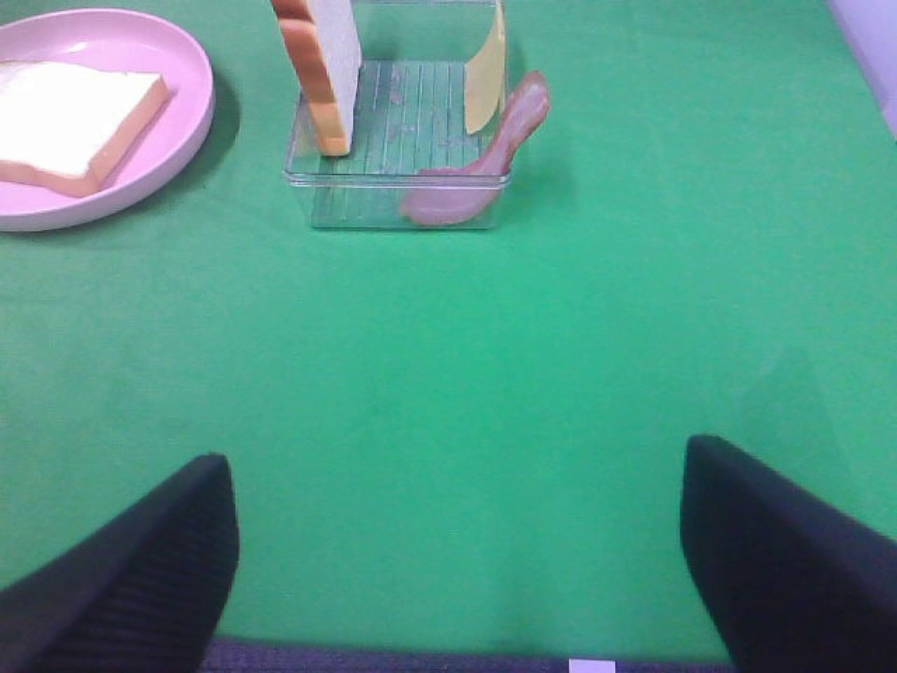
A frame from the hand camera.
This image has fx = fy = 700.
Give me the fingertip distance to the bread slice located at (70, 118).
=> 44.2 cm
